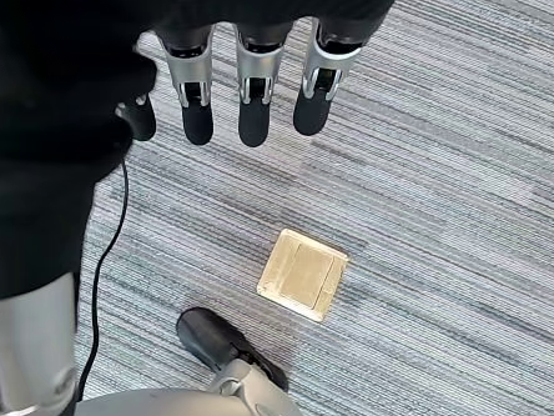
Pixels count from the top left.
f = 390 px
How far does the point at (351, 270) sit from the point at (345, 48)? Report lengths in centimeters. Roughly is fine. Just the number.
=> 47
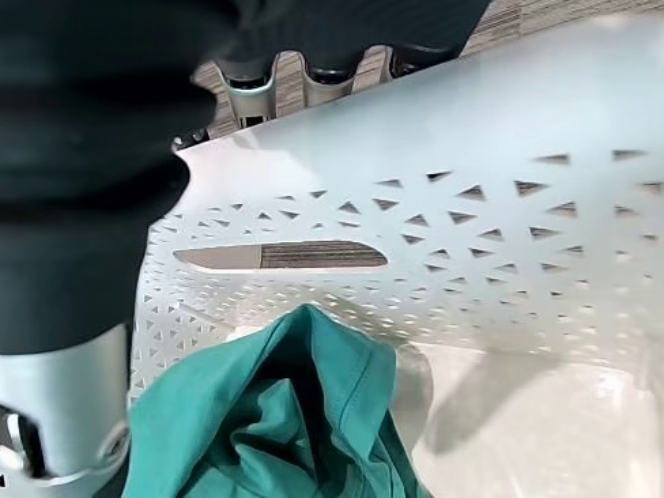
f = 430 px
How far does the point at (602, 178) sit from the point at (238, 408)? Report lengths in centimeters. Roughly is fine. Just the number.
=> 15
